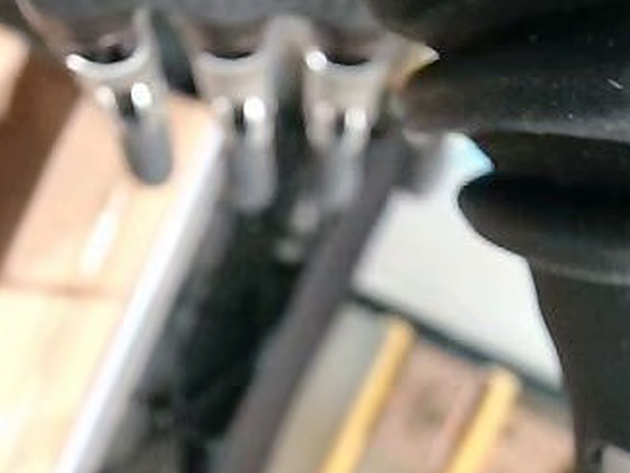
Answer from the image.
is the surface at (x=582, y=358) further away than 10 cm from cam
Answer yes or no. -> no
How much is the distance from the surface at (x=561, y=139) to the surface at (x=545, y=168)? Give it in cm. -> The real-world distance between the surface at (x=561, y=139) and the surface at (x=545, y=168) is approximately 0.5 cm.
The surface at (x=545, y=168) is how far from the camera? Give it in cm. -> Relative to the camera, the surface at (x=545, y=168) sits at a depth of 7.3 cm.
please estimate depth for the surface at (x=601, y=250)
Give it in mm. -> Looking through the camera, the surface at (x=601, y=250) is about 67 mm away.
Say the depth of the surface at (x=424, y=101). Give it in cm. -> The surface at (x=424, y=101) sits 7.6 cm from the camera.
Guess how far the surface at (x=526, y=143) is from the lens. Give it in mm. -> In camera coordinates, the surface at (x=526, y=143) has a depth of 73 mm.
